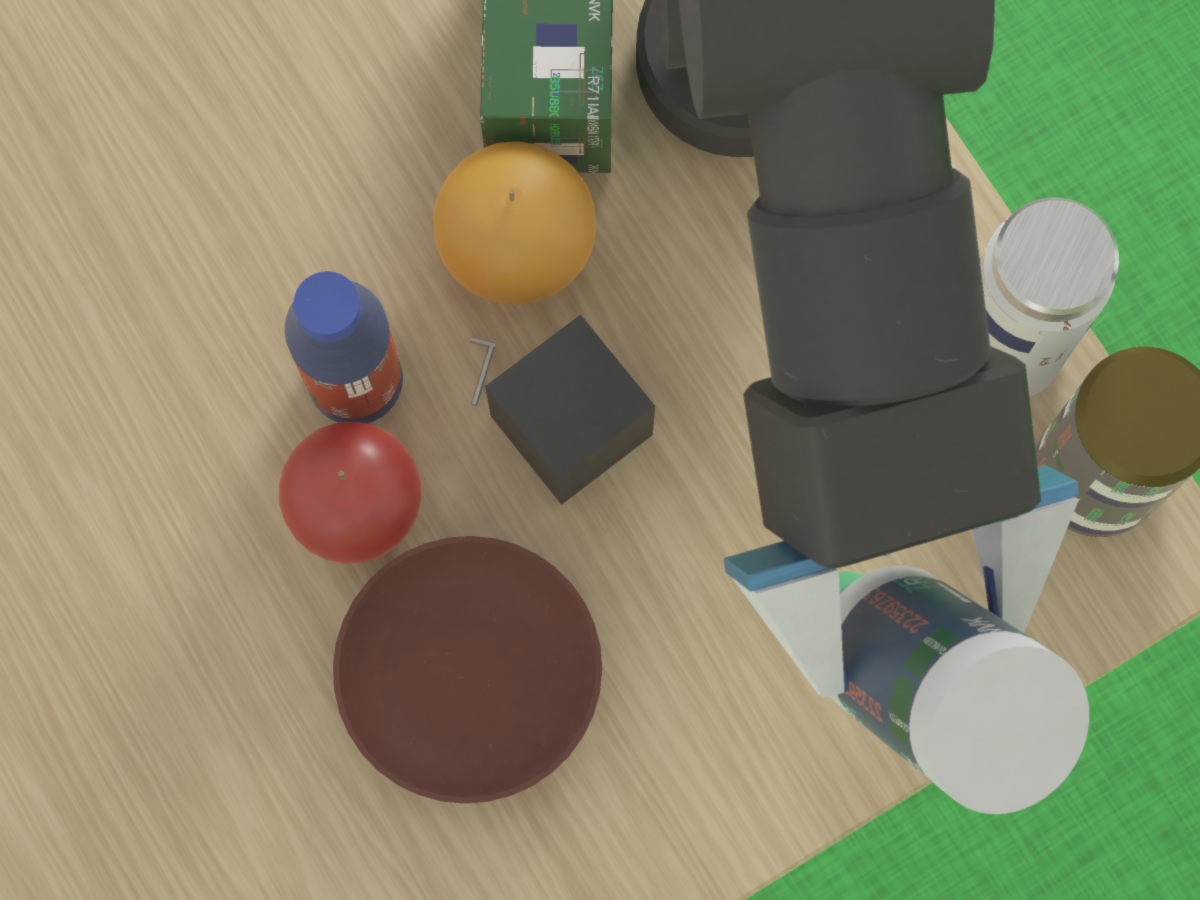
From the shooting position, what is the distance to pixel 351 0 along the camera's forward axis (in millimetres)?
1266

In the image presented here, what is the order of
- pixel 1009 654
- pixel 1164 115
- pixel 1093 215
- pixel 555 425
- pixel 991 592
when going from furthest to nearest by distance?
1. pixel 1164 115
2. pixel 555 425
3. pixel 1093 215
4. pixel 991 592
5. pixel 1009 654

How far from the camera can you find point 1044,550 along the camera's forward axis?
82.6cm

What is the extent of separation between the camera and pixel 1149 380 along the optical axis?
109.1 centimetres

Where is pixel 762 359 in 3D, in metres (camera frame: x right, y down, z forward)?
(0.083, -0.046, 1.220)

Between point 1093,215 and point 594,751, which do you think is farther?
point 594,751

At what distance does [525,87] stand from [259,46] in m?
0.171

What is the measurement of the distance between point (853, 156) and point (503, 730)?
0.501 metres

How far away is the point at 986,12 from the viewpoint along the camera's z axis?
2.378ft

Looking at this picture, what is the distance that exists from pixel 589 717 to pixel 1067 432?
263mm

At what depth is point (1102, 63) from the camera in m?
2.078

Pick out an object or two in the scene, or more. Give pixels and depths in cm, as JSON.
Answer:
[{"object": "jar", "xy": [1047, 283], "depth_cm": 107.2}, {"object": "bottle", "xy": [343, 348], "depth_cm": 110.7}]

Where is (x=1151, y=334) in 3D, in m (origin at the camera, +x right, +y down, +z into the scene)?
(0.465, -0.097, 2.020)

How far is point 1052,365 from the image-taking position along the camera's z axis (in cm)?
115.2

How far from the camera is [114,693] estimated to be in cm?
118.0

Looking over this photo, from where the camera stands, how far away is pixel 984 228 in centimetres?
123.6

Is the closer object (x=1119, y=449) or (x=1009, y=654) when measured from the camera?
(x=1009, y=654)

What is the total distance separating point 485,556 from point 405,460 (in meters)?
0.063
